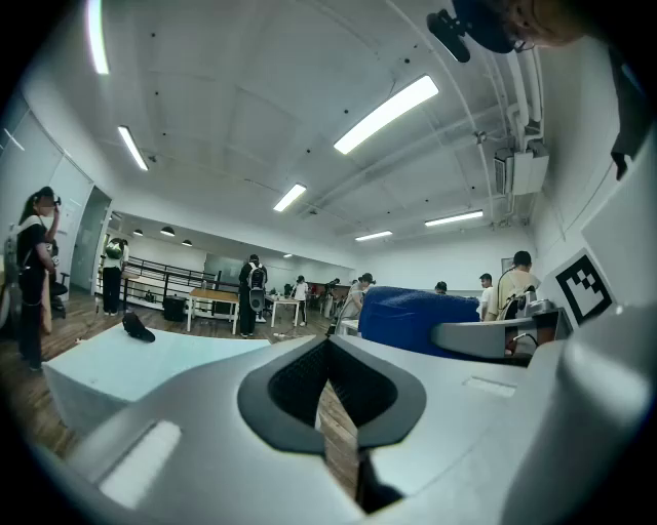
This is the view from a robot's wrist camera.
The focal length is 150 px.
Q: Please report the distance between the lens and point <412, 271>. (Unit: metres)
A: Its depth is about 4.37 m.
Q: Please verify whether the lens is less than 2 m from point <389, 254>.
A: Nope.
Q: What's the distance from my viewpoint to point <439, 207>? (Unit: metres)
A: I'd estimate 3.07 m.
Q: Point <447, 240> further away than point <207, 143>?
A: Yep.
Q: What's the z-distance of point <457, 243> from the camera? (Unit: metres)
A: 3.48 m.
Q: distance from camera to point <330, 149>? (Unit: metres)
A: Approximately 2.40 m.
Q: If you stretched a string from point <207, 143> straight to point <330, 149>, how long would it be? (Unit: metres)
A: Roughly 2.46 m in a straight line.
